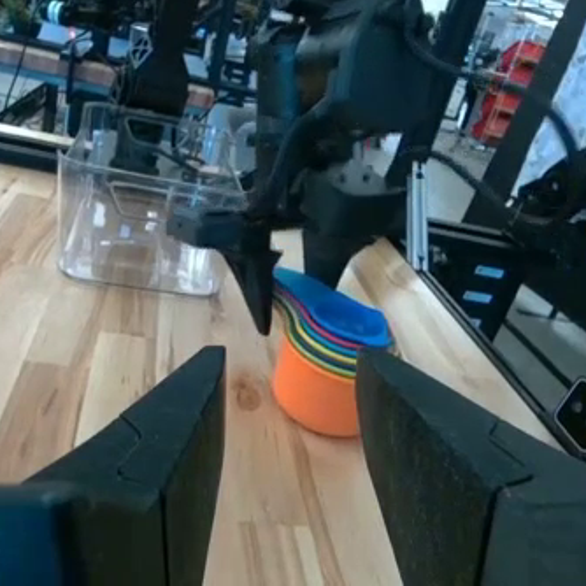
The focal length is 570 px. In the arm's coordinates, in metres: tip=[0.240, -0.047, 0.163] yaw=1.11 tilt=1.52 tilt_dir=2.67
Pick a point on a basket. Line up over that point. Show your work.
Basket: at (137, 218)
Going straight down, the gripper lands: below the picture
Gap right in the picture ≈ -0.085 m
Gap up in the picture ≈ 0.367 m
Picture right, in the arm's axes = (cos(yaw), sin(yaw)) = (cos(1.11), sin(1.11)) = (0.445, 0.896)
Picture up, in the arm's axes = (-sin(yaw), cos(yaw)) = (-0.896, 0.445)
Move = gap right · picture right + gap up · picture up = -0.085 · (0.445, 0.896) + 0.367 · (-0.896, 0.445) = (-0.367, 0.087) m
Goal = tip + move = (0.240, -0.047) + (-0.367, 0.087) = (-0.127, 0.040) m
Length of the move = √((-0.367)² + 0.087²) = 0.377 m
Lined up already (within 0.02 m)? 0.377 ≥ 0.02, so no
